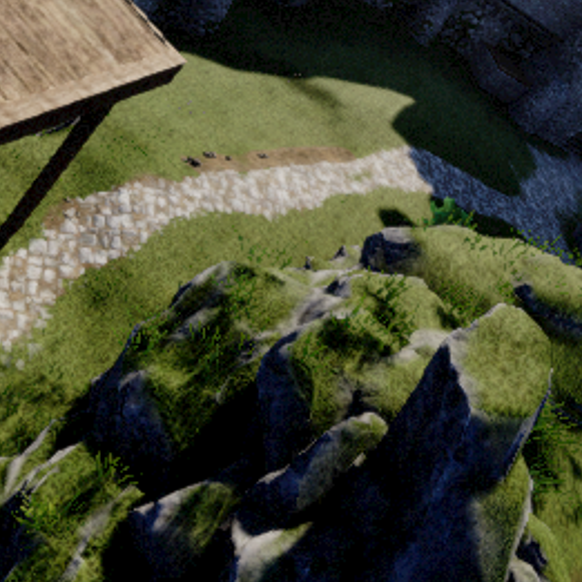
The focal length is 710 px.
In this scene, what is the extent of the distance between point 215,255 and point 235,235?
3.85 feet

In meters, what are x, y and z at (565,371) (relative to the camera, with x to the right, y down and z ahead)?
(6.00, 1.61, 16.76)

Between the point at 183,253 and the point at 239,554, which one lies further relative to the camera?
the point at 183,253

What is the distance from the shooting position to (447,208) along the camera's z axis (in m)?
26.7

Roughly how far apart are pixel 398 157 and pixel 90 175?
47.7 ft

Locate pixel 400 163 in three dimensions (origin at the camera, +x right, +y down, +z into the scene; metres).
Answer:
(4.26, -5.18, 28.15)

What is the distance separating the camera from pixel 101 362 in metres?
14.4

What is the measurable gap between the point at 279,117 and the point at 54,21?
1713 cm

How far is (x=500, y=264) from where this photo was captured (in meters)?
17.7

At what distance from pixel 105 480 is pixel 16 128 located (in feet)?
17.0

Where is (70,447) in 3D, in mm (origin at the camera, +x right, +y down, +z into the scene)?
(-3274, 2206, 10774)

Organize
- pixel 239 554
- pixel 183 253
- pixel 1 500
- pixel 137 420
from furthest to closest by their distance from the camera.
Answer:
1. pixel 183 253
2. pixel 137 420
3. pixel 1 500
4. pixel 239 554

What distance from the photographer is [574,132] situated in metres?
43.2

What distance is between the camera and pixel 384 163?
27.5 m

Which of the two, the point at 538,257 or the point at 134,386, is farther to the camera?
the point at 538,257

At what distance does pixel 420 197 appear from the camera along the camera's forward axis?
90.2ft

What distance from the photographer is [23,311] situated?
46.4ft

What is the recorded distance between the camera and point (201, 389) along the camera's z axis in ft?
37.5

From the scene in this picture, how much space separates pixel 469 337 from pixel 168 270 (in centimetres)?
879

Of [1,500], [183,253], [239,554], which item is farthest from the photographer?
[183,253]

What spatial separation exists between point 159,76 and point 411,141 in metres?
20.4

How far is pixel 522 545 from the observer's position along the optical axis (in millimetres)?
11155
